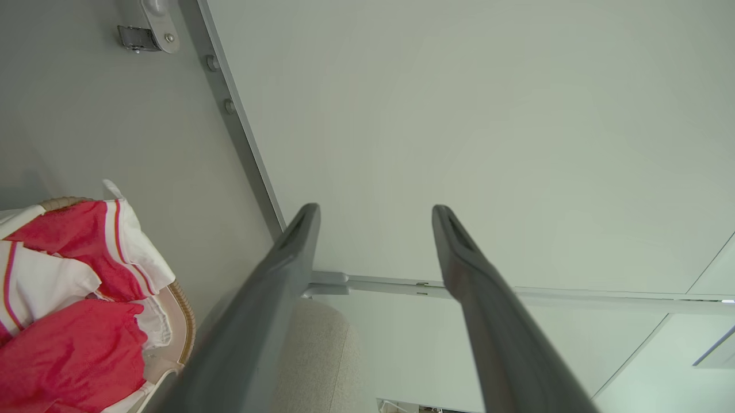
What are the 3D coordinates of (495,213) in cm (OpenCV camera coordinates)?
(31.2, 1.6, 67.7)

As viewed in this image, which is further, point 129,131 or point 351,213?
point 351,213

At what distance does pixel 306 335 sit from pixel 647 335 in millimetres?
1028

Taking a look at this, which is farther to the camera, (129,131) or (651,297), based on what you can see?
(651,297)

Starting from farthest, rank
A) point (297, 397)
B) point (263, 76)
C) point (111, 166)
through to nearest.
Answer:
1. point (263, 76)
2. point (297, 397)
3. point (111, 166)

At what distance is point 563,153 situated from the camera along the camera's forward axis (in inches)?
21.43

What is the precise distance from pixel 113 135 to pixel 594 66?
31.16 inches

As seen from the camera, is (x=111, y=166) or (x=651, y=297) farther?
(x=651, y=297)

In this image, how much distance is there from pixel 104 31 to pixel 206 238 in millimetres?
419

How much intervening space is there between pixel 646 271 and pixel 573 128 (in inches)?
19.36

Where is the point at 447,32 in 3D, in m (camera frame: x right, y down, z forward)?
(0.138, -0.298, 0.462)

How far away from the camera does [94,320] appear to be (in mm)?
314

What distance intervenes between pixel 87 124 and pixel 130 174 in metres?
0.097

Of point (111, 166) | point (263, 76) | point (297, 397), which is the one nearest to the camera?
point (111, 166)

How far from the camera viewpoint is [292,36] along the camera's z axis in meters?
0.509

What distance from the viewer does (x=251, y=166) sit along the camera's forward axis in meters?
0.787

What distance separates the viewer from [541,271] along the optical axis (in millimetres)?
769

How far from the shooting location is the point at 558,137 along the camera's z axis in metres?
0.527

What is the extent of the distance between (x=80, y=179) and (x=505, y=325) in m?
0.557

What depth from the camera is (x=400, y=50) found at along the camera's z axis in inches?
19.46

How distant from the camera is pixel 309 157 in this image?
672 millimetres

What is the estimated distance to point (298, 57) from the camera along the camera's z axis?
53.2 centimetres

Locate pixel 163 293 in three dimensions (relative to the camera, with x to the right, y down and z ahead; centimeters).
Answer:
(-28.7, 12.3, 38.9)
